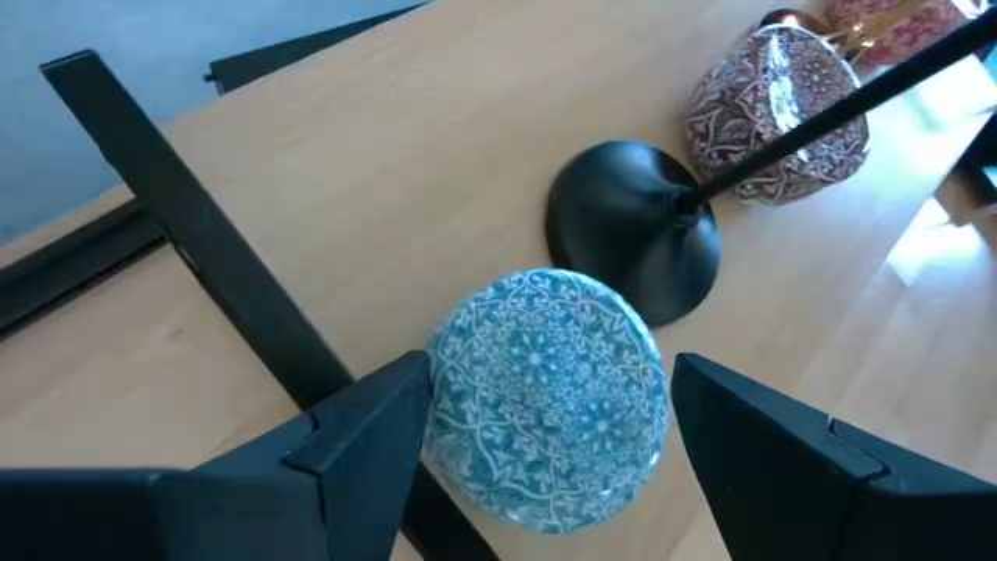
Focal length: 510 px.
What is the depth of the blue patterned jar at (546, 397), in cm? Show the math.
Physical span: about 5.9 cm
Opposite edges: (538, 531), (554, 270)
Span in the image = sqrt((554 - 538)^2 + (531 - 270)^2) = 261 px
Distance from the camera = focal length * physical span / span in the image = 510 * 5.9 / 261 = 11.5 cm
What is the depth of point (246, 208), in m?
0.138
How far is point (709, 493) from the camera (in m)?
0.090
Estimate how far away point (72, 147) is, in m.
0.249
